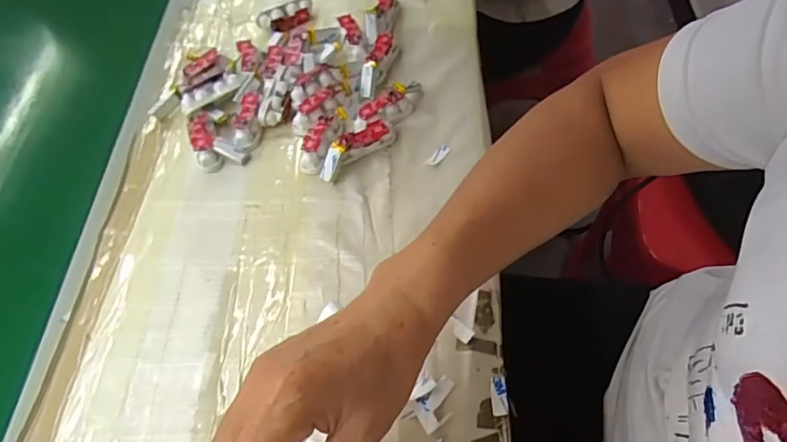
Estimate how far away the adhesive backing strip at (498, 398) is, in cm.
34.6
